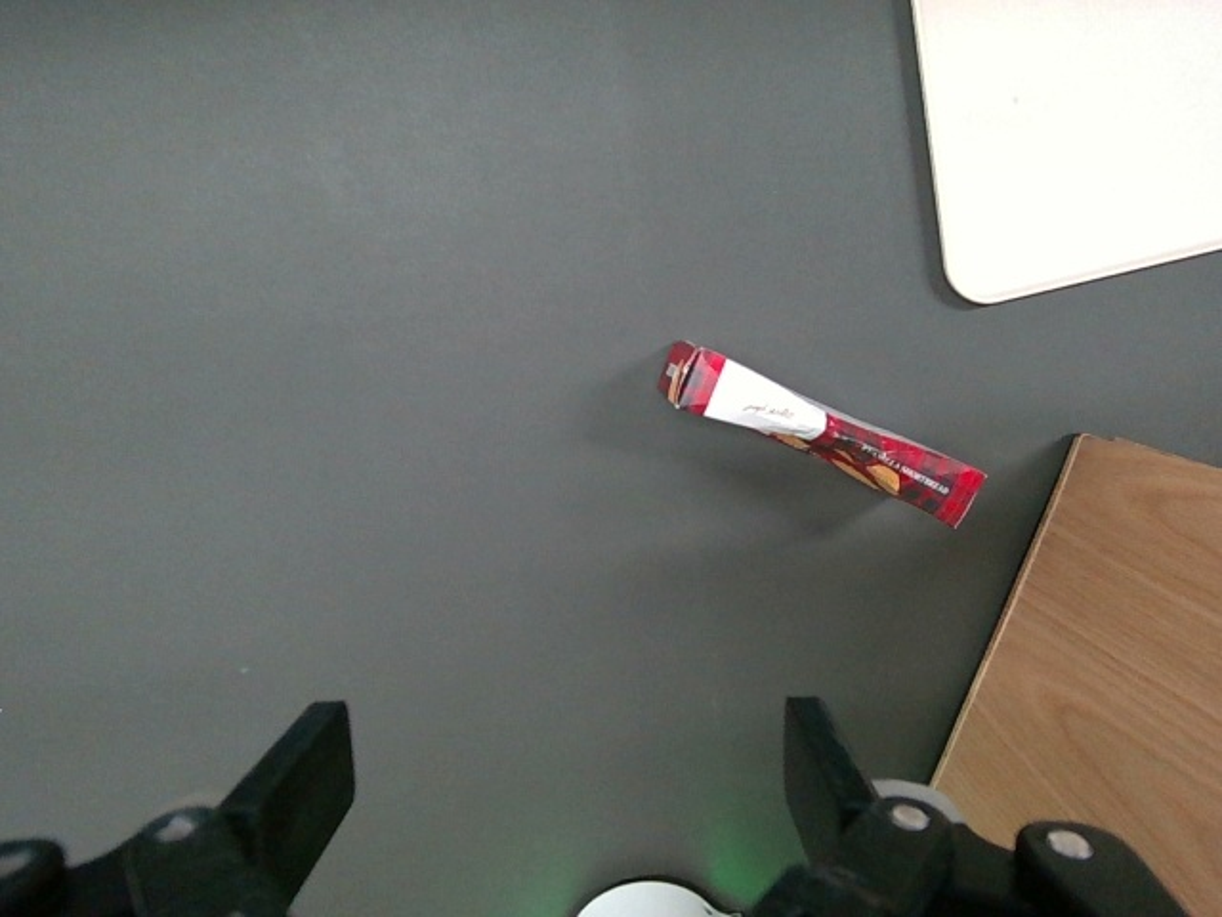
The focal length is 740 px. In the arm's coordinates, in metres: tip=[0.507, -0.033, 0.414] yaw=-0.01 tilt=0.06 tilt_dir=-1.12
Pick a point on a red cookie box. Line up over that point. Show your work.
Red cookie box: pixel (820, 434)
Spot straight below the gripper: (582, 420)
Gap right in the image ~ 0.153 m
Gap up in the image ~ 0.003 m
Image right, in the arm's axes = (cos(yaw), sin(yaw)) = (cos(-0.01), sin(-0.01)) = (1.000, -0.010)
Image up, in the arm's axes = (-sin(yaw), cos(yaw)) = (0.010, 1.000)
Move = gap right * image right + gap up * image up = 0.153 * (1.000, -0.010) + 0.003 * (0.010, 1.000) = (0.153, 0.001) m
New position = tip + move = (0.507, -0.033) + (0.153, 0.001) = (0.660, -0.032) m
Distance to move = sqrt(0.153**2 + 0.001**2) = 0.153 m
Already lined up (within 0.02 m)? 0.153 >= 0.02, so no
